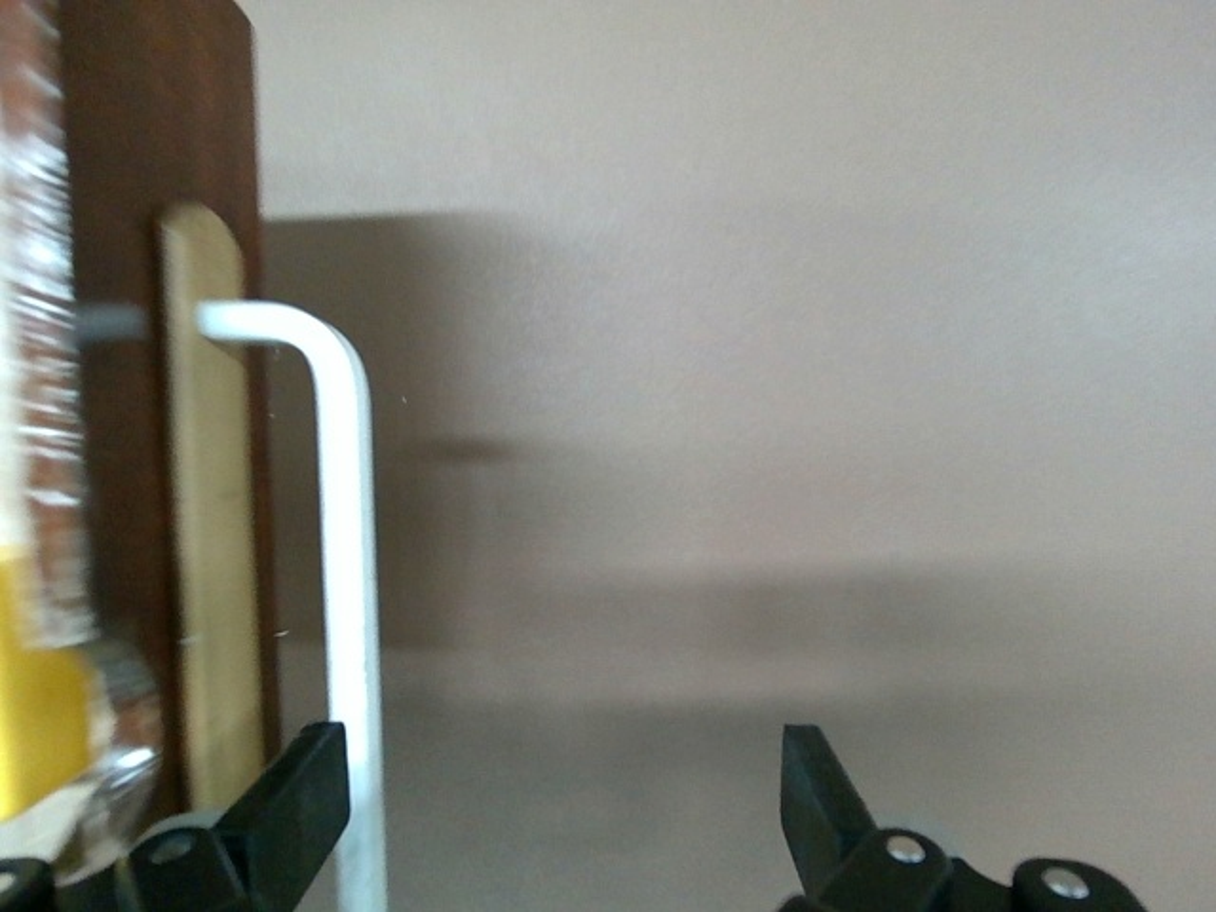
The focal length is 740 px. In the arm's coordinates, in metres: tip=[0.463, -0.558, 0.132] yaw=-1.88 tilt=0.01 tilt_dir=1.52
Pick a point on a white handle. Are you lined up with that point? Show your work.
White handle: at (225, 322)
Going straight down, the gripper lands at: (593, 582)
Error right in the image ≈ -0.069 m
Error up in the image ≈ 0.094 m
Image right, in the arm's axes = (cos(yaw), sin(yaw)) = (cos(-1.88), sin(-1.88)) = (-0.304, -0.953)
Image up, in the arm's axes = (-sin(yaw), cos(yaw)) = (0.953, -0.304)
Move = error right × image right + error up × image up = -0.069 × (-0.304, -0.953) + 0.094 × (0.953, -0.304) = (0.111, 0.037) m
Goal = tip + move = (0.463, -0.558) + (0.111, 0.037) = (0.574, -0.521) m
Length of the move = √(0.111² + 0.037²) = 0.117 m
Lined up (within 0.02 m)? 0.117 ≥ 0.02, so no
